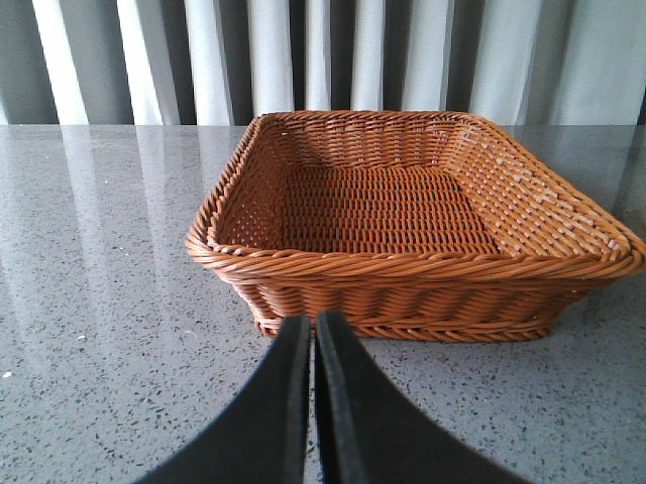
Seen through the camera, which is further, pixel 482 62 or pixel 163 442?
pixel 482 62

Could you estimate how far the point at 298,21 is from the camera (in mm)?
716

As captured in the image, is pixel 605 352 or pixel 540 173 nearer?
pixel 605 352

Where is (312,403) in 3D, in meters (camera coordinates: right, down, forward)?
(-0.006, 0.096, 0.260)

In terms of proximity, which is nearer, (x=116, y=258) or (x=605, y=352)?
(x=605, y=352)

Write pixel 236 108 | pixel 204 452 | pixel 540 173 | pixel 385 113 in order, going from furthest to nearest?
pixel 236 108 → pixel 385 113 → pixel 540 173 → pixel 204 452

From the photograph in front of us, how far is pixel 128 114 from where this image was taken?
0.779 meters

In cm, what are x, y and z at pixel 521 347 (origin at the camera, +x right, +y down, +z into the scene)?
(11.6, 7.5, 29.2)

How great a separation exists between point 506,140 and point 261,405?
0.413 metres

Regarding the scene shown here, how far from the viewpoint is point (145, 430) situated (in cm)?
23.7

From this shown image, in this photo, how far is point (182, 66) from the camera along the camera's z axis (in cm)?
74.5

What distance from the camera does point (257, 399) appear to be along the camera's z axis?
7.5cm

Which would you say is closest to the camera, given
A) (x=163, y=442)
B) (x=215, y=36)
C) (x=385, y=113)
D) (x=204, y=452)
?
(x=204, y=452)

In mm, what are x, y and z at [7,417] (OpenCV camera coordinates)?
(-155, 97, 244)

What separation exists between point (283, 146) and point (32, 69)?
0.476 meters

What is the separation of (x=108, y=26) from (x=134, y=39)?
0.058 metres

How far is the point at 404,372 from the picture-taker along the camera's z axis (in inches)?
10.77

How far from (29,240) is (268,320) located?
0.245 metres

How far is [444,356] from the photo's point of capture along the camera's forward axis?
0.286 meters

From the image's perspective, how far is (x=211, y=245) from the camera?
0.261 metres

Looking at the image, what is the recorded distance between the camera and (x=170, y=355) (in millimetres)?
284

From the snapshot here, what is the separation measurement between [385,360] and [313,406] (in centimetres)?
5.7

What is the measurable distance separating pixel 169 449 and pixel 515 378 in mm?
180
